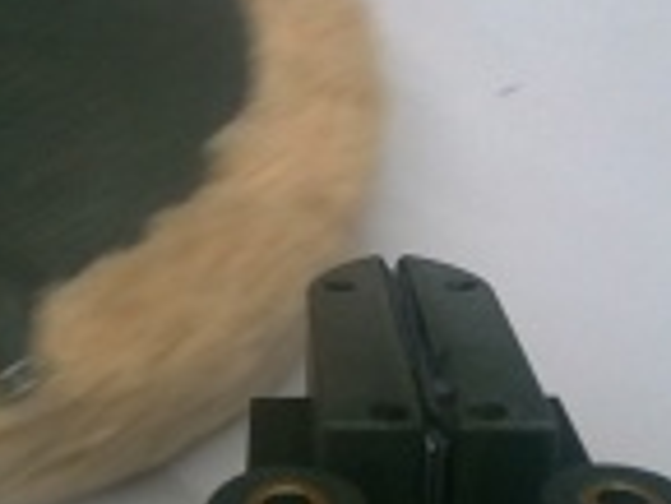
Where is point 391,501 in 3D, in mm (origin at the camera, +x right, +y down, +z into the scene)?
(4, 19, 76)

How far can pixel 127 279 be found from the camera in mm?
112

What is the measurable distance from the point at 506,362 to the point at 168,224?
0.168 ft

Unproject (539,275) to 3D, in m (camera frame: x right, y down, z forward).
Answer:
(0.032, 0.004, 0.162)

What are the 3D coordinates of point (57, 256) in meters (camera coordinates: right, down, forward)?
(-0.032, 0.001, 0.114)

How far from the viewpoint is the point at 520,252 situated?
0.16 meters

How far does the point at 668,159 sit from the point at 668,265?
2.3 centimetres

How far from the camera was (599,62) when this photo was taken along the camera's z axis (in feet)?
0.63

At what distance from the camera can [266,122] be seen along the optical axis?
0.449 ft

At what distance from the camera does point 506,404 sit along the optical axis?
7.9 centimetres

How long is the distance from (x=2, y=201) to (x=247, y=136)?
0.03m

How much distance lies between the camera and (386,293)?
3.83 inches

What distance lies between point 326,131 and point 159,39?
0.095 ft

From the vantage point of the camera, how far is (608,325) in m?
0.16

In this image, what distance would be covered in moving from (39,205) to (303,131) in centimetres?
3.7

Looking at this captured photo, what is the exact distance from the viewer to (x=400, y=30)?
190mm

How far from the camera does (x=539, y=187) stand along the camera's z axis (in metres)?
0.17

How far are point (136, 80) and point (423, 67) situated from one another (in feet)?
0.21
